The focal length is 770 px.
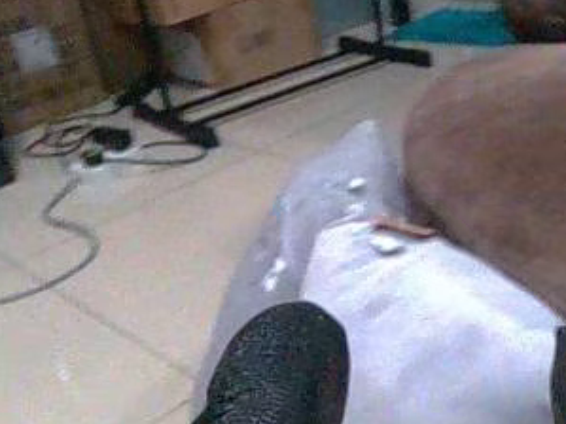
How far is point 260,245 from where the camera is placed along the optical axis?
0.668 m

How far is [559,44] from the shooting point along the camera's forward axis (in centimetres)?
81.0

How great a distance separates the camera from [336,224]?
555 millimetres

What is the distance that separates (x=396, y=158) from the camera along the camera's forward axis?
0.690 m

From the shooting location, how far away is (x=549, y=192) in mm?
494

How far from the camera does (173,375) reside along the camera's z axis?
1053mm

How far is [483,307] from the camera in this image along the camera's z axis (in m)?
0.396
